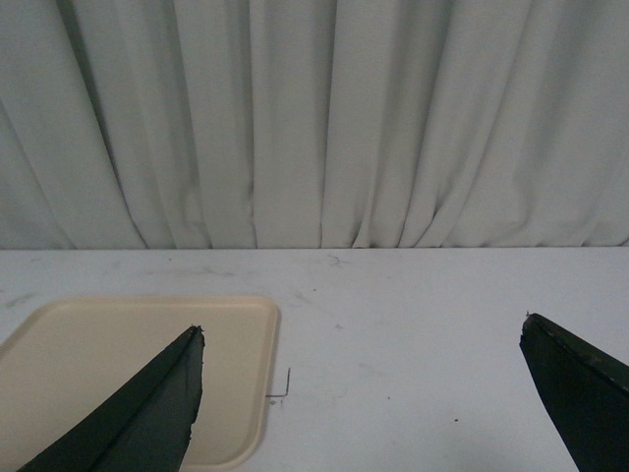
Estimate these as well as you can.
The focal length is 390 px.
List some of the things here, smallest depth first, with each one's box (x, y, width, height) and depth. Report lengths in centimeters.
beige plastic tray: [0, 297, 279, 175], 43.3 cm
white curtain: [0, 0, 629, 249], 47.7 cm

